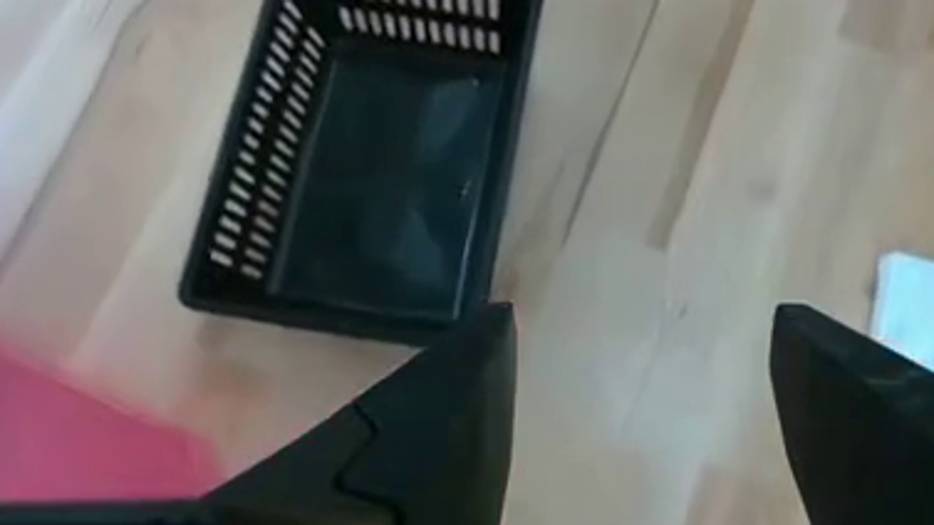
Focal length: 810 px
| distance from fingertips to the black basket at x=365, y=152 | 10.9 inches. |
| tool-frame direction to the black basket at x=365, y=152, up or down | Down. |
